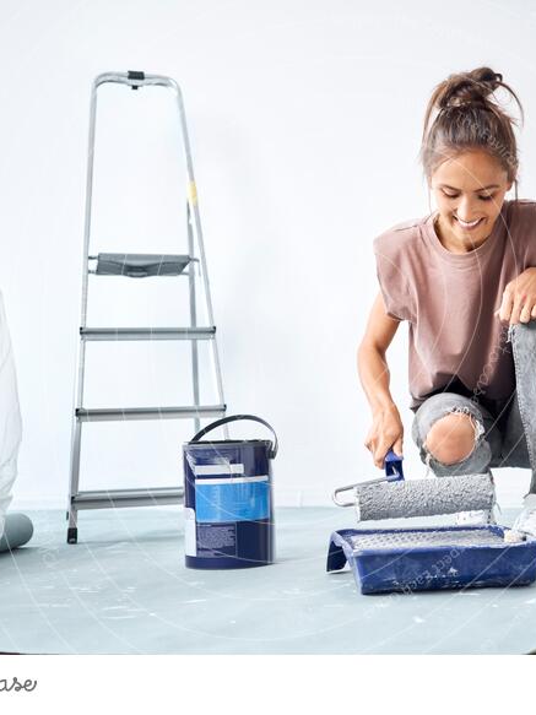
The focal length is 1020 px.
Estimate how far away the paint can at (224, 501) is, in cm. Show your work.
Endpoints: (230, 415), (230, 568)
Actual span ≈ 19.9 cm
Span in the image = 568 − 415 = 153 px
Depth = focal length × actual span / span in the image = 1020 × 19.9 / 153 = 132.7 cm
